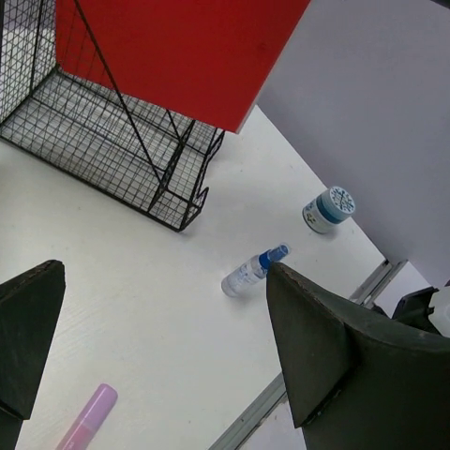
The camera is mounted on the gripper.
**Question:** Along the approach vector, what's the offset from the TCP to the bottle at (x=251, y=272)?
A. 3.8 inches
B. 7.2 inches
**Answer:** B. 7.2 inches

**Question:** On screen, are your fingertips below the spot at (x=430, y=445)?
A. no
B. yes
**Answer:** A. no

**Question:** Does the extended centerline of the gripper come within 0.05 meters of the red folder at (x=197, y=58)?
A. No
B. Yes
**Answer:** A. No

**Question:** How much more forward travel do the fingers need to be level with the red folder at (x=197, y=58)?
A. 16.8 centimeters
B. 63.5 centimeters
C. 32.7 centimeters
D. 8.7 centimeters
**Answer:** C. 32.7 centimeters

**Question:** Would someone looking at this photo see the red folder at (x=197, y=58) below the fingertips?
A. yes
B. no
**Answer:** B. no

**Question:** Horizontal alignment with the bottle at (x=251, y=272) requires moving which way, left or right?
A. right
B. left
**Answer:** A. right

